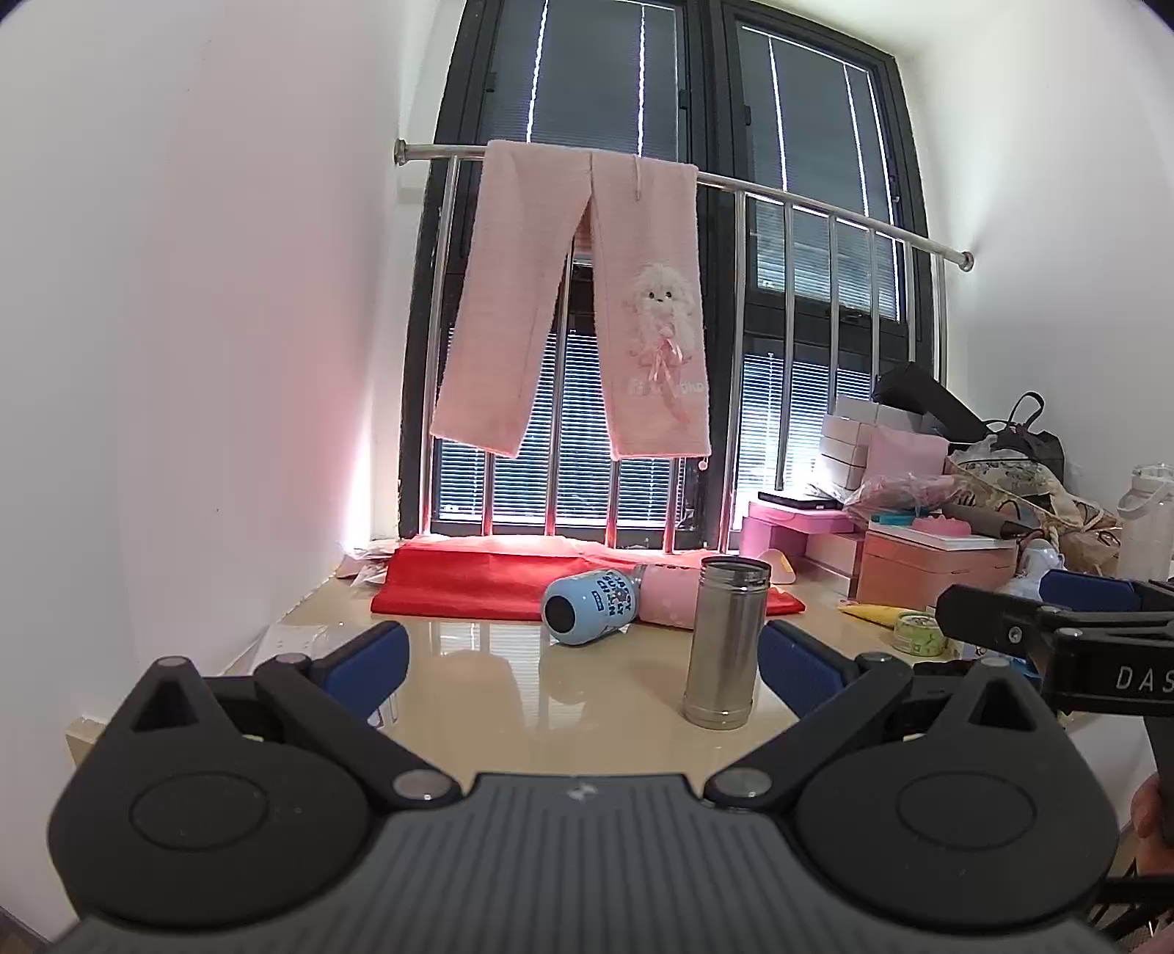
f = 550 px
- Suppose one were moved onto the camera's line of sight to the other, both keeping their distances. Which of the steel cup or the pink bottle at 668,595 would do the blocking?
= the steel cup
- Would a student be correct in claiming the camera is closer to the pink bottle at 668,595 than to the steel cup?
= no
